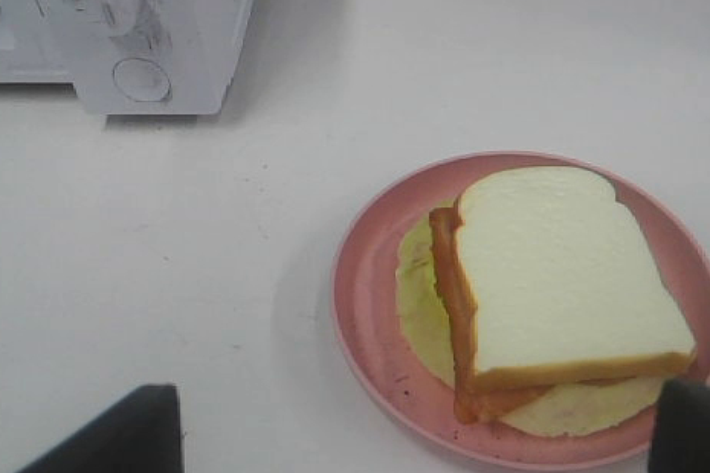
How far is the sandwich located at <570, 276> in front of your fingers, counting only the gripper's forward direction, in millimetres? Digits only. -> 250
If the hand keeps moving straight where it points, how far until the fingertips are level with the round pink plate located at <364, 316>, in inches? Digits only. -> 11.0
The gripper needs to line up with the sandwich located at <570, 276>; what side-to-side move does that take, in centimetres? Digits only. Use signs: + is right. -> 8.3
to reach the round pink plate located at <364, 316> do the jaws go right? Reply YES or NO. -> NO
